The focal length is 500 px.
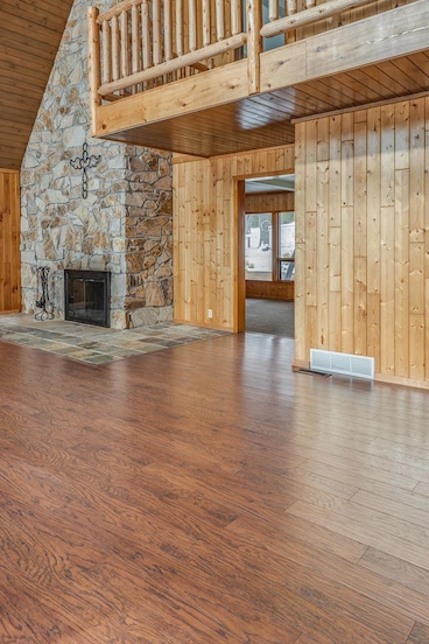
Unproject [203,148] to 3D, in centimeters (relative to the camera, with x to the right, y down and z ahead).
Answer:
(-13, -207, 582)

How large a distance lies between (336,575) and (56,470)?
1543mm

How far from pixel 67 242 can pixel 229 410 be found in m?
4.75

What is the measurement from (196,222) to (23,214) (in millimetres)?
3301

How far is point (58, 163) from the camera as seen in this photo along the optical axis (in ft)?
24.2

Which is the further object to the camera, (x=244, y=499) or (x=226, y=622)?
(x=244, y=499)

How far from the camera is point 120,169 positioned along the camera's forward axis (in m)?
6.33

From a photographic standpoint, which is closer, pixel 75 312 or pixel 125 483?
pixel 125 483

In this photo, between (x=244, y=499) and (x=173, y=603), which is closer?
(x=173, y=603)

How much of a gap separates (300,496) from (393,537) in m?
0.46

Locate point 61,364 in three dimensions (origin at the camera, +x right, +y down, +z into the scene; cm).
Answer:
(-146, 38, 505)

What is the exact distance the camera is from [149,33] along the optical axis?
4731 millimetres

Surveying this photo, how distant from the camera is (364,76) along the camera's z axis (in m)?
3.21

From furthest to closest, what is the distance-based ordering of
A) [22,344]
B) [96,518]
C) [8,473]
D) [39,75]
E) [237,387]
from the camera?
[39,75] → [22,344] → [237,387] → [8,473] → [96,518]

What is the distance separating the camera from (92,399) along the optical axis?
393 cm

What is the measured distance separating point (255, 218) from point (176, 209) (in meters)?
4.67

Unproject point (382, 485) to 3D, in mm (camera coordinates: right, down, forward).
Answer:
(805, 763, 2444)

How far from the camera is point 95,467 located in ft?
9.13

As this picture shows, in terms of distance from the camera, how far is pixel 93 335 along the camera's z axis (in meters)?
6.39

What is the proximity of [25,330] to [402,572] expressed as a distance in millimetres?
6026

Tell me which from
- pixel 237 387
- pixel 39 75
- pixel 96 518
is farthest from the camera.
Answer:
pixel 39 75

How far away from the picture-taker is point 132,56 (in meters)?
4.38

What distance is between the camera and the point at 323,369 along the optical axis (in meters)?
4.49
